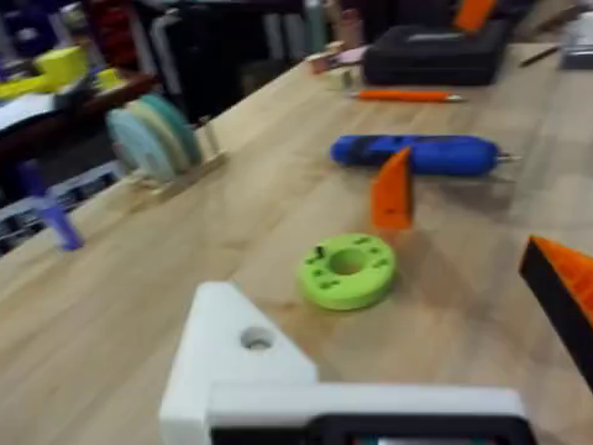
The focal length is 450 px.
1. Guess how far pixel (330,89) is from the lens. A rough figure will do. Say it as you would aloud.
Eight hundred fifty-three millimetres
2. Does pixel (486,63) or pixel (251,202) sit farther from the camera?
Pixel (486,63)
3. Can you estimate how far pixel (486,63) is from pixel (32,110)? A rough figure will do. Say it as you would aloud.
One thousand two hundred ninety millimetres
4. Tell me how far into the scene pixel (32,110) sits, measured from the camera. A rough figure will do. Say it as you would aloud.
One thousand three hundred eighty-eight millimetres
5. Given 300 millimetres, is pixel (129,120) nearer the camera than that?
No
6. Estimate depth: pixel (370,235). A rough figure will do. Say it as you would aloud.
Four hundred seventy-four millimetres
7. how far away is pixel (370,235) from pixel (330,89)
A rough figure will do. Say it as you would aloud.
Four hundred sixty-three millimetres
